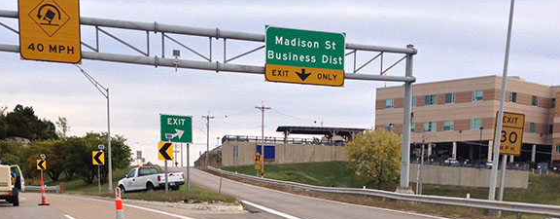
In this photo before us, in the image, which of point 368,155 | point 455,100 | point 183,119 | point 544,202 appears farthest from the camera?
point 455,100

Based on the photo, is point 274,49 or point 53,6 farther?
point 274,49

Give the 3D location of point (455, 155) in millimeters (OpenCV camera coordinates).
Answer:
(24020, 6270, 67401)

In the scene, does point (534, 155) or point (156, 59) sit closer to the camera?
point (156, 59)

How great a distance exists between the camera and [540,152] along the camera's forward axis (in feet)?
227

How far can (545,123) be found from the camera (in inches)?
2685

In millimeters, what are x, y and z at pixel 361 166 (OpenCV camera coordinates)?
(9380, 6636, 56765)

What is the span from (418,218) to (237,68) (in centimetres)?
825

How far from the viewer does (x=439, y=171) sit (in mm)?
60011

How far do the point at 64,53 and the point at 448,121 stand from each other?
6033 cm

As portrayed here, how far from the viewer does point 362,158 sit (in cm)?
5668

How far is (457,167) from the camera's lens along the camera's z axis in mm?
58667

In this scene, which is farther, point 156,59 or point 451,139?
point 451,139

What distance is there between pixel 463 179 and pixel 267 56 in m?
46.2

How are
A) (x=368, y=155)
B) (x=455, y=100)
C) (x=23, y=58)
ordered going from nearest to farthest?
(x=23, y=58), (x=368, y=155), (x=455, y=100)

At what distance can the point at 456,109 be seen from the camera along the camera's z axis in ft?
220

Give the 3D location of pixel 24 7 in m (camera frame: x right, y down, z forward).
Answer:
(-7.94, -3.17, 15.42)

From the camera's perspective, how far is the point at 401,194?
20030 millimetres

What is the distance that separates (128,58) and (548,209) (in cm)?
1358

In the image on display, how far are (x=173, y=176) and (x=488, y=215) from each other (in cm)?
1798

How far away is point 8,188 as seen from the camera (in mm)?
18783

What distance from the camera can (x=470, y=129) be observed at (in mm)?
65405

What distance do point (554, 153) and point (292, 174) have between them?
34.6 meters
